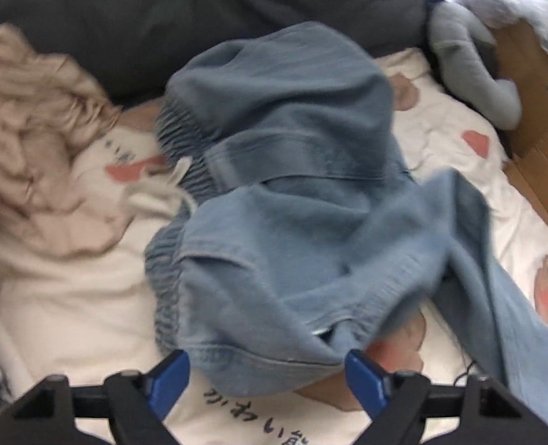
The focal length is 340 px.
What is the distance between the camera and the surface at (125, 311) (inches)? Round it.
The distance between the lens and the surface at (125, 311) is 10 in.
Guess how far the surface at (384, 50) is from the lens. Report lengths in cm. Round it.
The estimated depth of the surface at (384, 50) from the camera is 55 cm.
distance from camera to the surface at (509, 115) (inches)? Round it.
Along the camera's viewing axis, the surface at (509, 115) is 20 in out.
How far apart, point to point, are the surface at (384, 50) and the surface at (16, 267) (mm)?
The distance from the surface at (384, 50) to the surface at (16, 267) is 635 mm.
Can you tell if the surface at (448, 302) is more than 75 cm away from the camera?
No.
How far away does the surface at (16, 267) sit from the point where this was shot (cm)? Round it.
The depth of the surface at (16, 267) is 23 cm.
